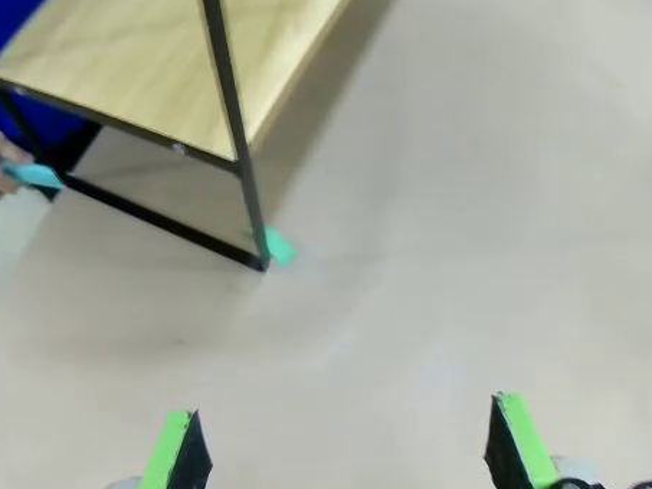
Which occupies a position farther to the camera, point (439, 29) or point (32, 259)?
point (439, 29)

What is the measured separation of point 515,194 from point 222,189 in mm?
252

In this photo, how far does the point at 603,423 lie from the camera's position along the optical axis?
362 mm

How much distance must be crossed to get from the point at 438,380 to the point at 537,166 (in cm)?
21.7

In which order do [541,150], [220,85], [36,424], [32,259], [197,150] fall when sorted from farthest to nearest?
1. [541,150]
2. [32,259]
3. [36,424]
4. [197,150]
5. [220,85]

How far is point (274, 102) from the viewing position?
270 mm

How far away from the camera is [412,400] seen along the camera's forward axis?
14.50 inches

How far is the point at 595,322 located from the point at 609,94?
0.257 m

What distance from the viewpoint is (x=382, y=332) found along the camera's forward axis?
0.387 metres

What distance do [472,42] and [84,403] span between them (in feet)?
1.625

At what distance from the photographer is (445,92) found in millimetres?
475

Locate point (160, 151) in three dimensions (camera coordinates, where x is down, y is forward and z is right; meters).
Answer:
(-0.083, 0.442, -0.146)

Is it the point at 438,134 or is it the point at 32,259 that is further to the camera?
the point at 438,134

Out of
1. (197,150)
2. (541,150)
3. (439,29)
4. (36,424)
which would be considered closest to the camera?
(197,150)

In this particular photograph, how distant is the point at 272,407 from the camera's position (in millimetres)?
364

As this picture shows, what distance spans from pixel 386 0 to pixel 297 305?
0.347m

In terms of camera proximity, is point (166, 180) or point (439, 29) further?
point (439, 29)

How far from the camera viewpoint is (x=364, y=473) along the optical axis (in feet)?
1.141

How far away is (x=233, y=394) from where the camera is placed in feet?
1.200

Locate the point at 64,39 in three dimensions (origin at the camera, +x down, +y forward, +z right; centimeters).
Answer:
(-13.3, 28.8, -16.7)

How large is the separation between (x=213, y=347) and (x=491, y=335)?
21.3 cm

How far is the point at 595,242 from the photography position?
0.421 metres

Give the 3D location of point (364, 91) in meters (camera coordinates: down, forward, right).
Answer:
(-0.142, 0.471, 0.037)
